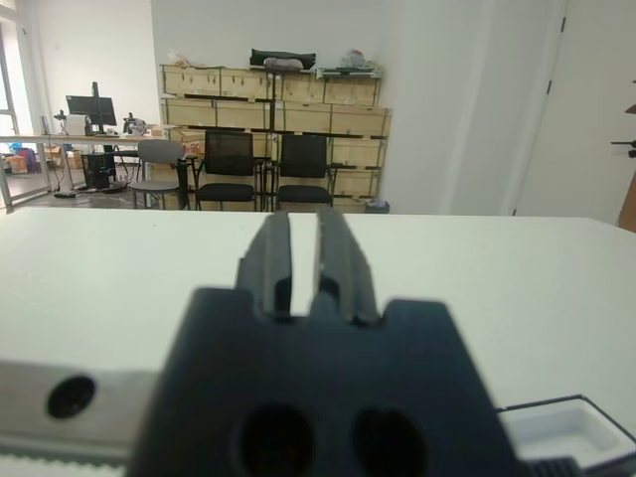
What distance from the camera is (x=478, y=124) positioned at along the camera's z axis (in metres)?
2.54

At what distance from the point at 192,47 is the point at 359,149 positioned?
1.70 metres

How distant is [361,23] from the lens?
8.312 feet

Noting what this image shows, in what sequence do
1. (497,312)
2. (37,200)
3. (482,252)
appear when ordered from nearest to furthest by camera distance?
(497,312) < (482,252) < (37,200)

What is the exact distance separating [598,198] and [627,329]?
2.46 meters

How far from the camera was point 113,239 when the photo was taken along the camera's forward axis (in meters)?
0.47

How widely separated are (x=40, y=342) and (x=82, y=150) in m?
3.88

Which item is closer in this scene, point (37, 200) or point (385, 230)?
point (385, 230)

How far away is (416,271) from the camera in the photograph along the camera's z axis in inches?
16.48

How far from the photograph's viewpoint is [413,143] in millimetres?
2613

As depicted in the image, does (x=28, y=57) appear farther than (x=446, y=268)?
Yes

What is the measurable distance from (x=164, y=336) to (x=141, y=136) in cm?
306.7

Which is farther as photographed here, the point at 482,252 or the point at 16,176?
the point at 16,176

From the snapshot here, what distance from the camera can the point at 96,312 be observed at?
11.71 inches

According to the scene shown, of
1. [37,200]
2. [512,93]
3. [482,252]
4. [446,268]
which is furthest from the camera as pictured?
[37,200]

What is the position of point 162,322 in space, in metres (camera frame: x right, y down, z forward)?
(-0.135, 0.081, 0.287)

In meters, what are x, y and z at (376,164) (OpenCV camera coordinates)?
(0.680, -0.676, 2.629)

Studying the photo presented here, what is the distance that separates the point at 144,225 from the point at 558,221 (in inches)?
37.65

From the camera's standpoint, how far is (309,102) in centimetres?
244.0

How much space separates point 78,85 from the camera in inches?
120.38

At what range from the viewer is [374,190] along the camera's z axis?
2.70 metres

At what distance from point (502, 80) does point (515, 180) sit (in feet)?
2.83

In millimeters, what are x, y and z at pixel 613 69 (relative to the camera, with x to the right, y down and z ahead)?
(2134, -1164, 1878)
